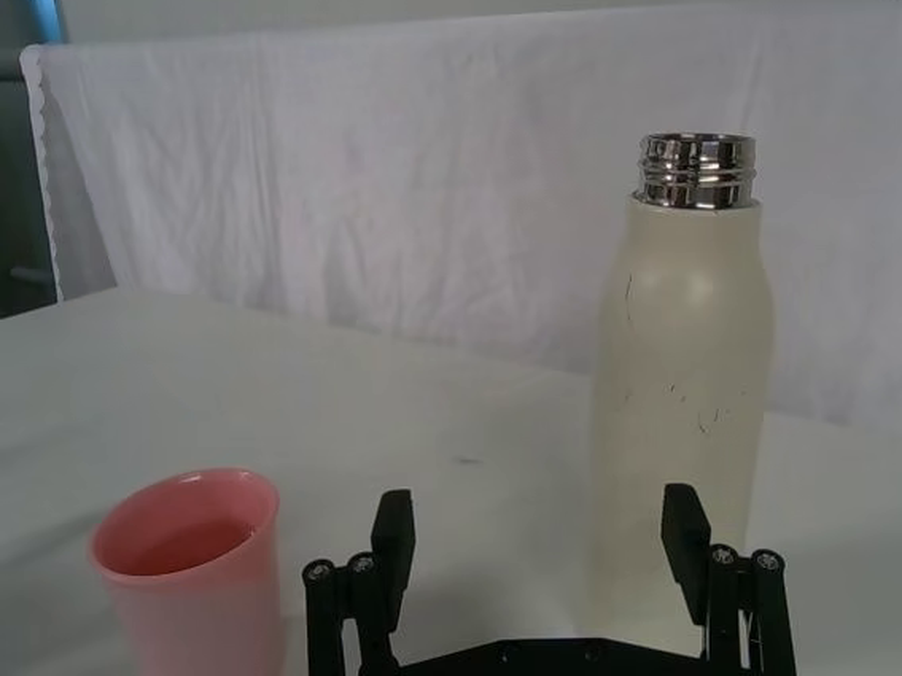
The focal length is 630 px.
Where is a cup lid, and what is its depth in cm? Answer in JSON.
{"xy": [193, 582], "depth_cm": 21.9}
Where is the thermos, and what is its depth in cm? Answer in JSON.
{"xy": [684, 392], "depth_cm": 21.8}
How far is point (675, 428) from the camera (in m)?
0.224
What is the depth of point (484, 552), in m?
0.349
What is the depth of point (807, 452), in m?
0.444
